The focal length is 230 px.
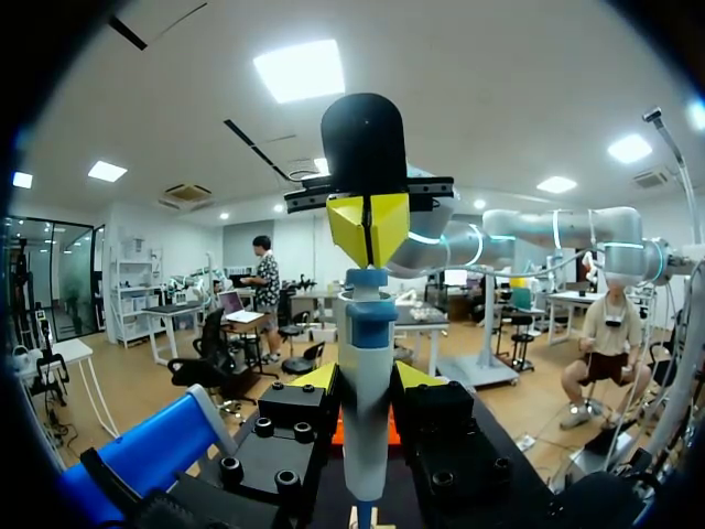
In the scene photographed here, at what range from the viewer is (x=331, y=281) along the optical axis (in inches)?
206.33

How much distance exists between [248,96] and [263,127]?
52.2cm

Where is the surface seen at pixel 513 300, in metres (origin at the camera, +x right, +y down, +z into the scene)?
(1.774, 0.291, 2.352)

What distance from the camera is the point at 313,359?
5.852ft

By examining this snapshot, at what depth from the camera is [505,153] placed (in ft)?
7.647

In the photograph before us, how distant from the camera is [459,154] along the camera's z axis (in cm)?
258.6

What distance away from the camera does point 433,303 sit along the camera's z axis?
4353 millimetres

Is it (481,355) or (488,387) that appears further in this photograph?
(481,355)

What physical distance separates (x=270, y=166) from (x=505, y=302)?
413.8 centimetres

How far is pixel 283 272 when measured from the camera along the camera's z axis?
5.334m

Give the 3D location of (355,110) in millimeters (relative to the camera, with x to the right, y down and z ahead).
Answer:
(-7, -134, 156)

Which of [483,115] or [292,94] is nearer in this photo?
[292,94]

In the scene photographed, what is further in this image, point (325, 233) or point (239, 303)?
point (325, 233)

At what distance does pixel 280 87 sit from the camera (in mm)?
1261

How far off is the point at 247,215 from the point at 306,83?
4099 millimetres

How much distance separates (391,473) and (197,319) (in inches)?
178.02

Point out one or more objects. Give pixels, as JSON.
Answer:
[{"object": "pipette", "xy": [366, 441]}]

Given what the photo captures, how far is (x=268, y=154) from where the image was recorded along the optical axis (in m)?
2.448
